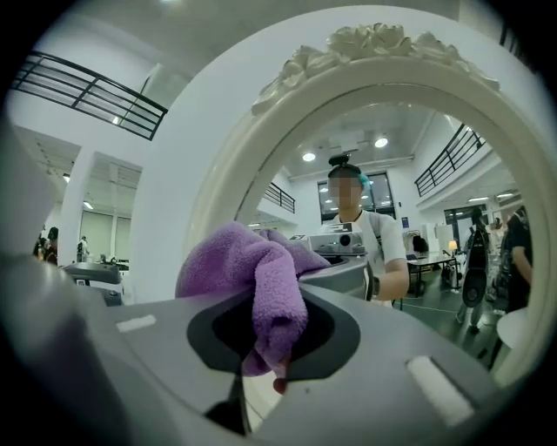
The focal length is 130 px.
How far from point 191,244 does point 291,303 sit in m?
0.126

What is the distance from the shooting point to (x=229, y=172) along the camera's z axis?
0.123m

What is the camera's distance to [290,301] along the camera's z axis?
0.071 metres

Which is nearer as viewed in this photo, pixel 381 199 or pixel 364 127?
pixel 364 127

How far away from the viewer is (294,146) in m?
0.138

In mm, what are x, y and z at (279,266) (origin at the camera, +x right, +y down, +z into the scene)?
(1, 33, 90)

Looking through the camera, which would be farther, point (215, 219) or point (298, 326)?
point (215, 219)

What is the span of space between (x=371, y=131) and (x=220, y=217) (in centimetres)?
577.4

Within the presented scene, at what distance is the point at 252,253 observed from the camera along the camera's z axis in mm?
100

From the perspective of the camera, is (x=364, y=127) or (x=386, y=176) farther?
(x=386, y=176)

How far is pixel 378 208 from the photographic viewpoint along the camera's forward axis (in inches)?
192.13

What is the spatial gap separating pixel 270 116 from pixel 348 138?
18.160ft

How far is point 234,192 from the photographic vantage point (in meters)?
0.133

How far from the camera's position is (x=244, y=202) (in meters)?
0.146

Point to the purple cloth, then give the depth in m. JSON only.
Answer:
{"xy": [262, 274], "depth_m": 0.087}

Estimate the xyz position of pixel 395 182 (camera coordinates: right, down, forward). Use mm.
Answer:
(5058, -1575, 4443)

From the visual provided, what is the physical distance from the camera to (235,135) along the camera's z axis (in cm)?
12.5
